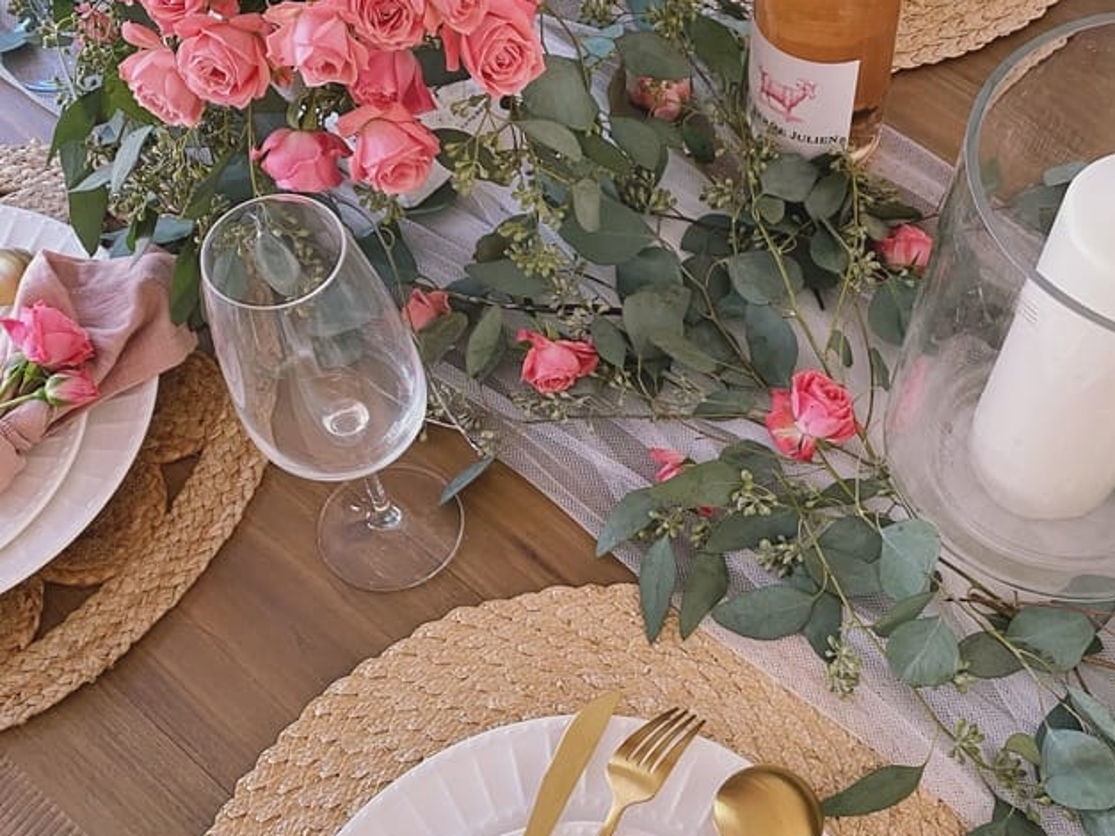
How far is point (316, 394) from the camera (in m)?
0.646
